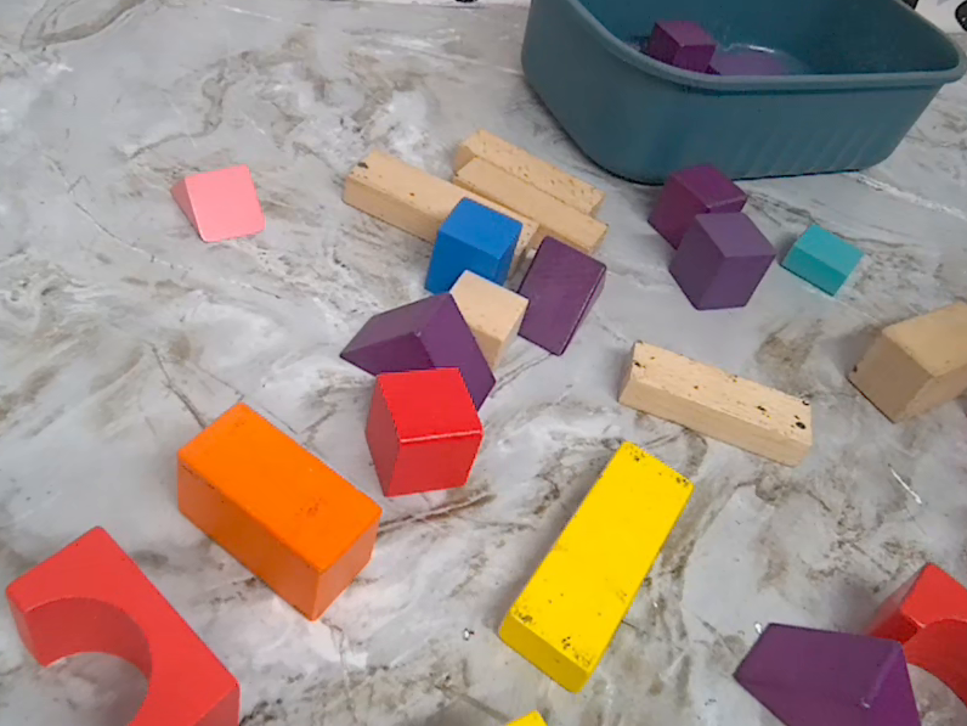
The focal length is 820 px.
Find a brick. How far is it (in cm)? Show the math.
Pixel: (278, 508)
Opposite edges: (233, 556), (314, 457)
Apparent size = √((314 - 233)² + (556 - 457)²) = 128 px
Physical size ≈ 3.7 cm
Distance = focal length · physical size / apparent size = 820 · 3.7 / 128 = 23.7 cm
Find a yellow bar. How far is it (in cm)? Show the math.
Pixel: (577, 595)
Opposite edges: (558, 539), (638, 590)
Apparent size = √((638 - 558)² + (590 - 539)²) = 95 px
Physical size ≈ 2.8 cm
Distance = focal length · physical size / apparent size = 820 · 2.8 / 95 = 24.2 cm
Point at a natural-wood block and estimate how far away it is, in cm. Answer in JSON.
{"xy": [934, 352], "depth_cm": 34.0}
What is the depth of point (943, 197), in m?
0.49
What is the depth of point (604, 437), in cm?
31.3
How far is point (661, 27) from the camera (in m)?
0.50
